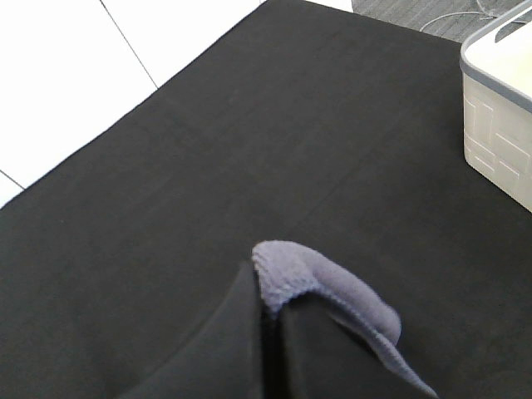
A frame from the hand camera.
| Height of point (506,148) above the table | 9.6 cm. |
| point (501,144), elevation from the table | 9.9 cm. |
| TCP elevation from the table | 47.1 cm. |
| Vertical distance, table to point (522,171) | 7.3 cm. |
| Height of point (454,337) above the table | 0.0 cm. |
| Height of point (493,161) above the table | 5.3 cm. |
